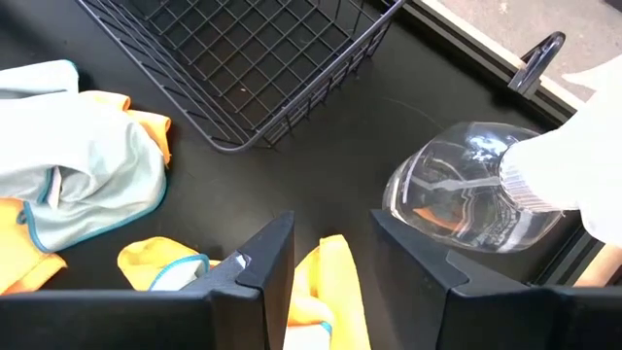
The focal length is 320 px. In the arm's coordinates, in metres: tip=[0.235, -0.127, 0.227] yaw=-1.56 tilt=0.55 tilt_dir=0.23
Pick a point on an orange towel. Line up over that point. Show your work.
Orange towel: at (29, 266)
Spot straight below the gripper: (348, 228)
Offset right in the image ≈ -0.343 m
Offset up in the image ≈ -0.042 m
Image right, in the arm's axes = (cos(yaw), sin(yaw)) = (cos(-1.56), sin(-1.56)) = (0.011, -1.000)
Image up, in the arm's axes = (-sin(yaw), cos(yaw)) = (1.000, 0.011)
Move = offset right × image right + offset up × image up = -0.343 × (0.011, -1.000) + (-0.042) × (1.000, 0.011) = (-0.046, 0.343) m
Target = tip + move = (0.235, -0.127) + (-0.046, 0.343) = (0.189, 0.216) m
Distance to move = √((-0.046)² + 0.343²) = 0.346 m
Already lined up (within 0.02 m)? 0.346 ≥ 0.02, so no
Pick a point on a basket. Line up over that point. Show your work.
Basket: at (247, 59)
Spot straight below the gripper: (348, 228)
Offset right in the image ≈ -0.114 m
Offset up in the image ≈ 0.195 m
Image right, in the arm's axes = (cos(yaw), sin(yaw)) = (cos(-1.56), sin(-1.56)) = (0.011, -1.000)
Image up, in the arm's axes = (-sin(yaw), cos(yaw)) = (1.000, 0.011)
Move = offset right × image right + offset up × image up = -0.114 × (0.011, -1.000) + 0.195 × (1.000, 0.011) = (0.194, 0.116) m
Target = tip + move = (0.235, -0.127) + (0.194, 0.116) = (0.429, -0.011) m
Distance to move = √(0.194² + 0.116²) = 0.226 m
Already lined up (within 0.02 m)? 0.226 ≥ 0.02, so no
